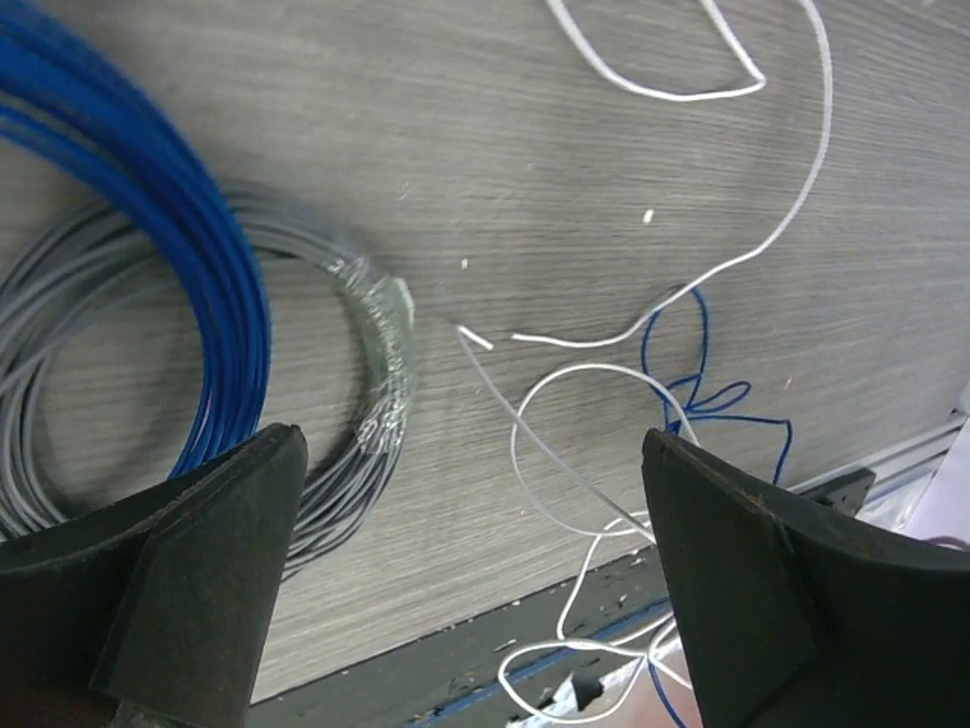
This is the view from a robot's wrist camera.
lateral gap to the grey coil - left 83 millimetres
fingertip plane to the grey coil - 9 millimetres
